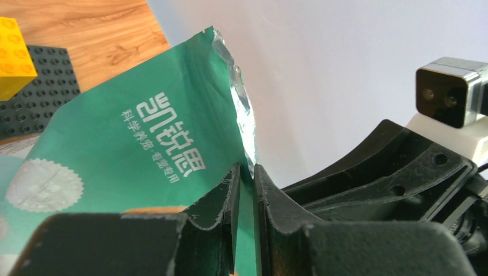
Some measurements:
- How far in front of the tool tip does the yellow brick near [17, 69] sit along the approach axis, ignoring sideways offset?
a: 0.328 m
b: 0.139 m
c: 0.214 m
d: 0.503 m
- b
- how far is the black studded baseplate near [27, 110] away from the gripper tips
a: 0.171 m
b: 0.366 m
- b
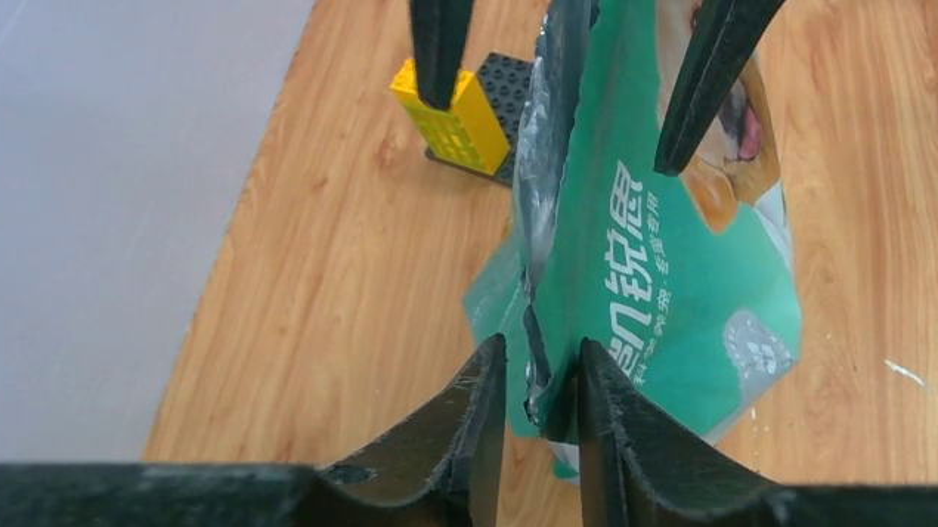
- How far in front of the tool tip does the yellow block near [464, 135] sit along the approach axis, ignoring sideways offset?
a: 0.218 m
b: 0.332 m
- b
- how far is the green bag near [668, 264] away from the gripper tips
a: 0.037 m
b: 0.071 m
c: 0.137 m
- b
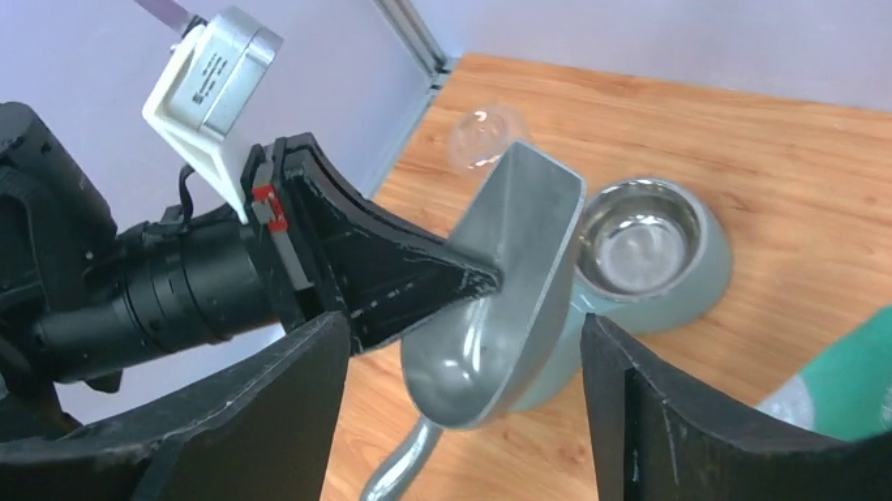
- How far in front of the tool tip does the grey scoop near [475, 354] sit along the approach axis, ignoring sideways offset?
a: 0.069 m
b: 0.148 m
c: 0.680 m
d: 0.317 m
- a
